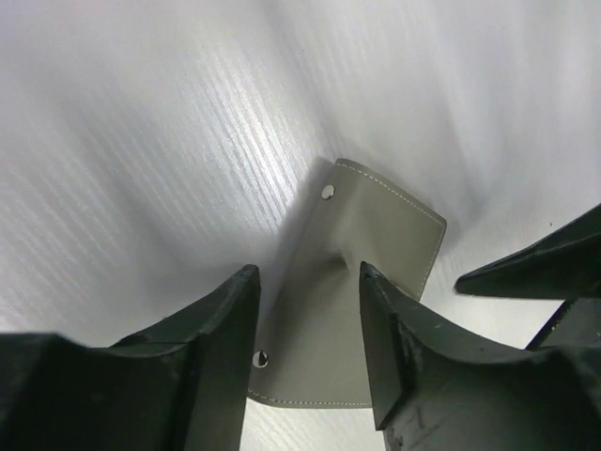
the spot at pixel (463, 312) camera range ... 23.8 cm
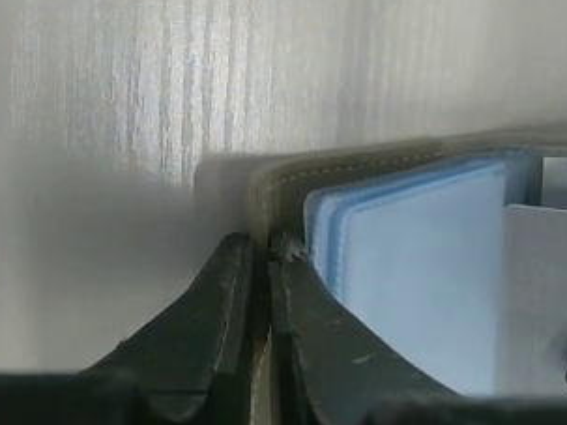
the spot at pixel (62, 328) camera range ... 13.7 cm
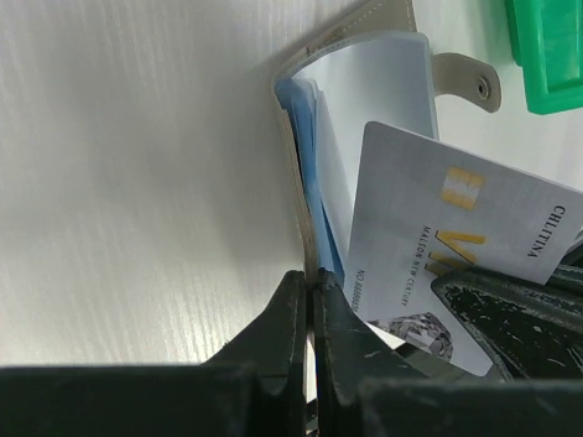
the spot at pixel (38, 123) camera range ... 14.2 cm
